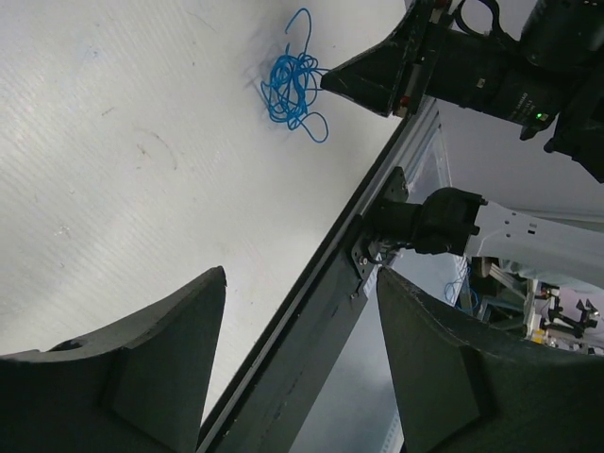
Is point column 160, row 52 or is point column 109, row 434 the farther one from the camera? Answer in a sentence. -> Point column 160, row 52 is deeper.
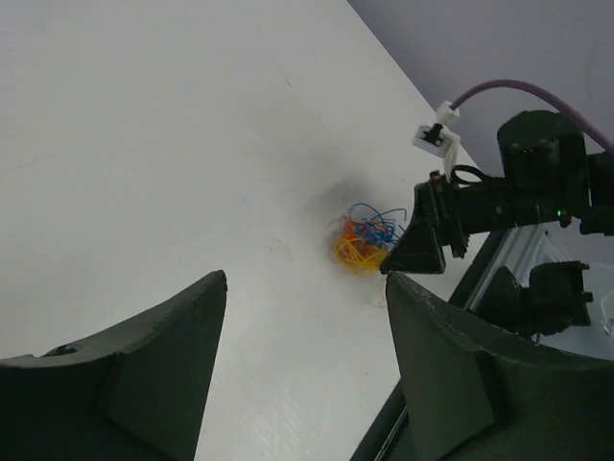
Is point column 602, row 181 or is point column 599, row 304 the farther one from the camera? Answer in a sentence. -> Point column 599, row 304 is deeper.
